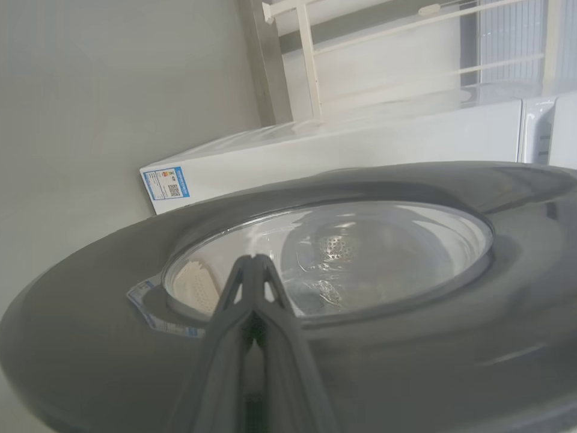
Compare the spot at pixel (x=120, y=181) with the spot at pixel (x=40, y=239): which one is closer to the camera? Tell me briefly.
I'd say the spot at pixel (x=40, y=239).
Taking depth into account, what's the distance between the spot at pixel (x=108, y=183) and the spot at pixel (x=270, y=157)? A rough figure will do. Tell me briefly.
Best guess: 331 mm.
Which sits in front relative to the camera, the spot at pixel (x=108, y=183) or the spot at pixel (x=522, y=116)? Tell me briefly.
It's the spot at pixel (x=522, y=116).
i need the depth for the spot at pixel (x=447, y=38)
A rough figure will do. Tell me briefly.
Around 1206 mm.
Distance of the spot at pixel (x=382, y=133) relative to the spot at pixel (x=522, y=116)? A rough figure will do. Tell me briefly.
~176 mm
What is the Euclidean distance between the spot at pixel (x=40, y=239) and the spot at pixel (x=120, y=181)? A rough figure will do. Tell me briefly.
They're about 196 mm apart.
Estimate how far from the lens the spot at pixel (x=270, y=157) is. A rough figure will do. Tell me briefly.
The camera is 537 mm from the spot at pixel (x=270, y=157).
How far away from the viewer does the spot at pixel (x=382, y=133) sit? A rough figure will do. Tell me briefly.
That's 465 mm.
